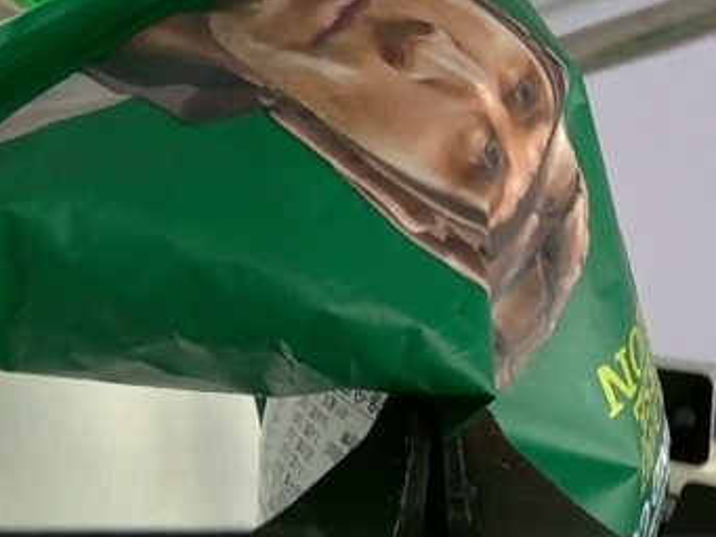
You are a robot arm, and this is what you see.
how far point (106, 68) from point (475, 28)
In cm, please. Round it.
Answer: About 6 cm
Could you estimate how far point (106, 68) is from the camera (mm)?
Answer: About 122 mm
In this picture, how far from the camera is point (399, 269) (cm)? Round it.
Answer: About 11 cm
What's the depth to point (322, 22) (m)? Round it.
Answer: About 0.13 m
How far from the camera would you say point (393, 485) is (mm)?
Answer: About 92 mm
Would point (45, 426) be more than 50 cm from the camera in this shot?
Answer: No
